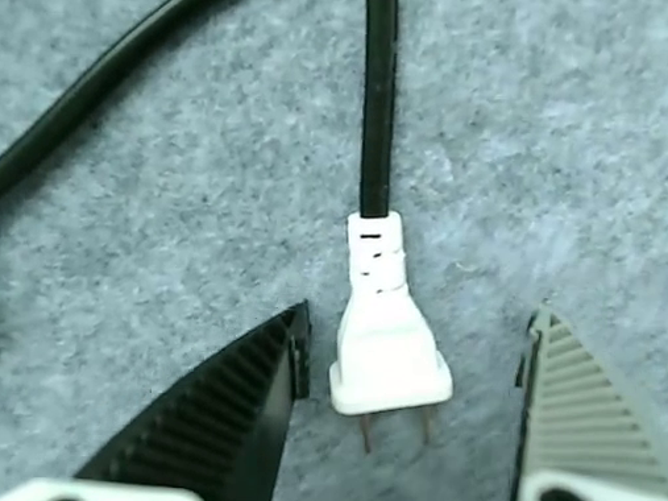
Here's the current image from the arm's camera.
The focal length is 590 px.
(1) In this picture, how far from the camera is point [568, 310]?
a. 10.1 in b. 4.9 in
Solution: b
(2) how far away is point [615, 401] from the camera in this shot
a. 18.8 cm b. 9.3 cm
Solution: b
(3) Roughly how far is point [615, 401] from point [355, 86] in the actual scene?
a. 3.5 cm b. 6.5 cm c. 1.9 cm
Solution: b
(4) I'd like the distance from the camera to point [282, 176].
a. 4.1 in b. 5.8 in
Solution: a
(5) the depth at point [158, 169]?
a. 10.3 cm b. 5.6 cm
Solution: a
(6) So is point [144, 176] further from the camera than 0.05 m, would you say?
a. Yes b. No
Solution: a
